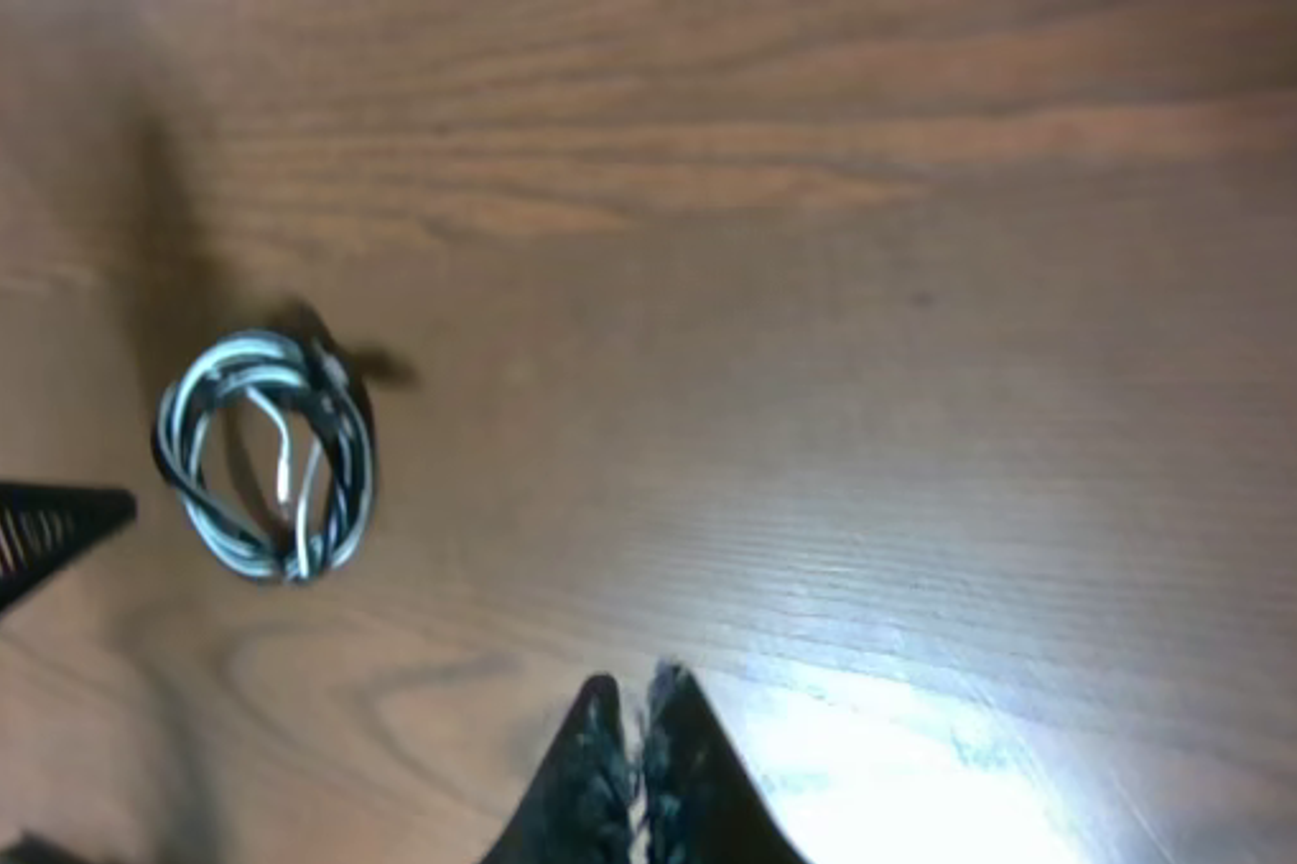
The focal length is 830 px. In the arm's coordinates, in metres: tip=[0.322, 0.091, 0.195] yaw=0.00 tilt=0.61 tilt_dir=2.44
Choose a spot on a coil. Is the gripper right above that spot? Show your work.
Coil: pixel (187, 485)
Where the gripper would land: (910, 535)
Error right in the image ≈ -0.332 m
Error up in the image ≈ 0.004 m
Image right, in the arm's axes = (cos(yaw), sin(yaw)) = (cos(0.00), sin(0.00)) = (1.000, 0.000)
Image up, in the arm's axes = (-sin(yaw), cos(yaw)) = (0.000, 1.000)
Move = error right × image right + error up × image up = -0.332 × (1.000, 0.000) + 0.004 × (0.000, 1.000) = (-0.332, 0.004) m
Goal = tip + move = (0.322, 0.091) + (-0.332, 0.004) = (-0.010, 0.095) m
Distance to move = √((-0.332)² + 0.004²) = 0.332 m
Lined up (within 0.02 m)? 0.332 ≥ 0.02, so no
